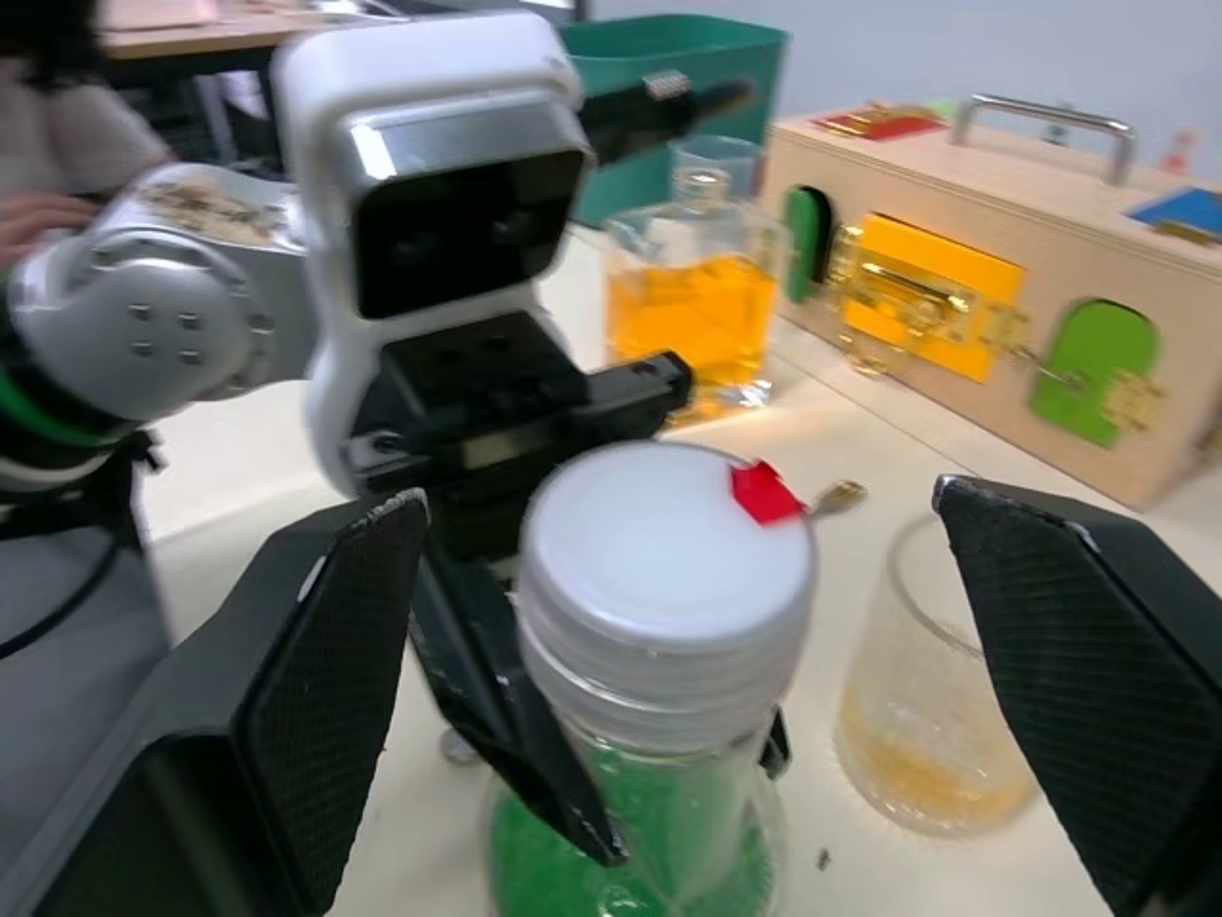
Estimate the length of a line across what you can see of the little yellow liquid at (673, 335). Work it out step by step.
Real span ~ 9.1 cm
Endpoints: (608, 335), (766, 335)
Span in the image = 766 - 608 = 158 px
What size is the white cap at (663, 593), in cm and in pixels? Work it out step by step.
Real span ~ 4.0 cm
Endpoints: (642, 747), (684, 446)
Span in the image = sqrt((684 - 642)**2 + (747 - 446)**2) = 304 px
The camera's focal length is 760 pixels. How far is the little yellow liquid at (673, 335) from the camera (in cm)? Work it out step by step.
Distance from the camera = focal length * real span / span in the image = 760 * 9.1 / 158 = 43.8 cm
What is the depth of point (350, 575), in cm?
7.5
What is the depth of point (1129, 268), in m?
0.35
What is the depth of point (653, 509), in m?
0.10
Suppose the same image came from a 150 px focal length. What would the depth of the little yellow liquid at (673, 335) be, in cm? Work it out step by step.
Distance from the camera = focal length * real span / span in the image = 150 * 9.1 / 158 = 8.6 cm
